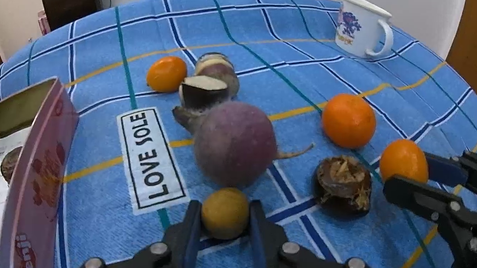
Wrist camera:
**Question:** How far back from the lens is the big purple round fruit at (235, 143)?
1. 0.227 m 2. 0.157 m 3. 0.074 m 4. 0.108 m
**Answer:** 4

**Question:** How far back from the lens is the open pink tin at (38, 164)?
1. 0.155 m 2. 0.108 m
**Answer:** 2

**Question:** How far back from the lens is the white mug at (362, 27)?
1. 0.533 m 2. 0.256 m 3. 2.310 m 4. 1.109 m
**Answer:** 2

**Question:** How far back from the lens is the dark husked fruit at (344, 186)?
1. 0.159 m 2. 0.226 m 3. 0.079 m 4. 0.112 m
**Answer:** 4

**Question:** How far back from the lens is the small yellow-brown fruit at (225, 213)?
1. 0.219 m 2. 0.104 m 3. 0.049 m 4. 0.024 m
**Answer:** 2

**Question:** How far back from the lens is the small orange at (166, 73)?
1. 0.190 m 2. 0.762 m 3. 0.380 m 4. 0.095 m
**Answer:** 1

